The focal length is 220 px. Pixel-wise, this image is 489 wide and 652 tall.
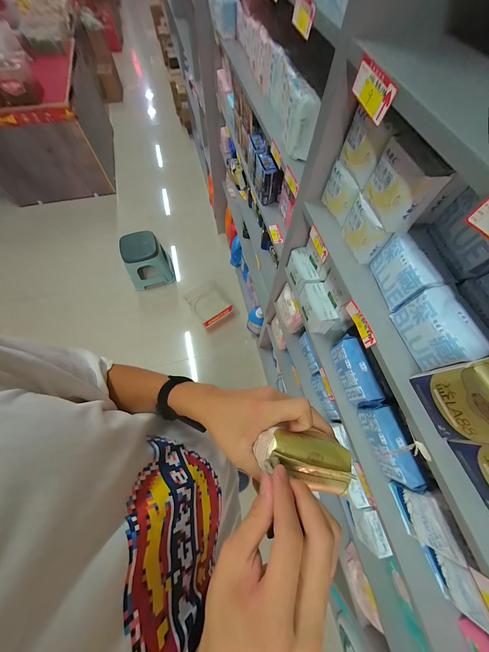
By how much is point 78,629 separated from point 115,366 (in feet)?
0.94

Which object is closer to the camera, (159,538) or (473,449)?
(159,538)

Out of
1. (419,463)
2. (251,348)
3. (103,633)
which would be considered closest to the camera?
(103,633)

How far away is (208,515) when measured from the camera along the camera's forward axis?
0.31 metres

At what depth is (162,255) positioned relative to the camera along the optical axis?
166.3cm

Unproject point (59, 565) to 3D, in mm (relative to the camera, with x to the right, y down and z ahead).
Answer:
(-133, 173, 156)

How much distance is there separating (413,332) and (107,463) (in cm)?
44.5

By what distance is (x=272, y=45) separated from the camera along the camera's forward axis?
0.59 meters

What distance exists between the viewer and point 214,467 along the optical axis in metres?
0.35

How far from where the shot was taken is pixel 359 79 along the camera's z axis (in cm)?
29.5

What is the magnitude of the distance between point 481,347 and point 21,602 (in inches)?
19.20

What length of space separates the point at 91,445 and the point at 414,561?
81.8 cm

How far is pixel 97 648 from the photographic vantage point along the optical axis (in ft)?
0.50

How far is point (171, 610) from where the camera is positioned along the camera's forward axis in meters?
0.21

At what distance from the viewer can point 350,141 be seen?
1.280 ft

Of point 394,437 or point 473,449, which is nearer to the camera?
point 473,449

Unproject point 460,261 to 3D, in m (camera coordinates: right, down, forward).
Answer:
(0.324, -0.097, 0.328)

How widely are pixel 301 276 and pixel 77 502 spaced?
0.62m

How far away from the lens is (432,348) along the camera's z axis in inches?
12.69

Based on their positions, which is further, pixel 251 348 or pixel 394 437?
pixel 251 348

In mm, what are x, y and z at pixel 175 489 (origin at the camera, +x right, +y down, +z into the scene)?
(-87, 205, 271)

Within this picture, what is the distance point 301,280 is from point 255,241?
1010 millimetres

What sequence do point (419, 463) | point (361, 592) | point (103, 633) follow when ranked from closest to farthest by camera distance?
1. point (103, 633)
2. point (419, 463)
3. point (361, 592)
